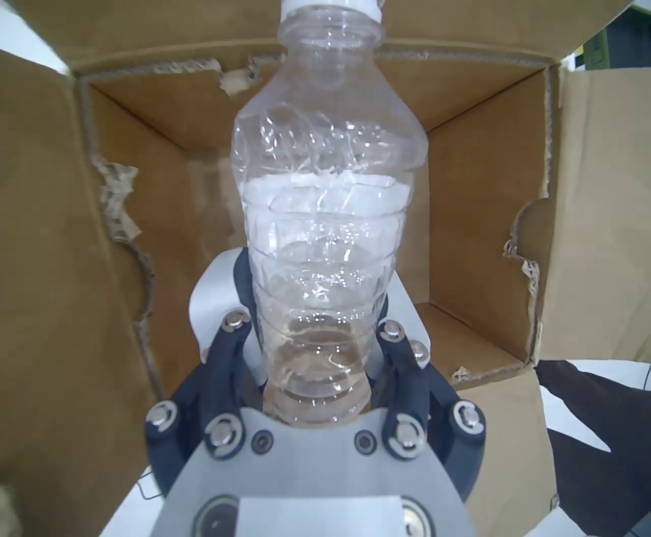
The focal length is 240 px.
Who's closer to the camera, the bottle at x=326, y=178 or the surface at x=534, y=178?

The bottle at x=326, y=178

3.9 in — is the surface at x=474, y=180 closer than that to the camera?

No

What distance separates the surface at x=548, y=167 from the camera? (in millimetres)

166 mm

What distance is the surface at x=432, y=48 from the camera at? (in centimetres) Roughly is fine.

13 cm

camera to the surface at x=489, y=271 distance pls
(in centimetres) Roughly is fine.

23 cm

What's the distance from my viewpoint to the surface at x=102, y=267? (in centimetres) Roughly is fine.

13 cm

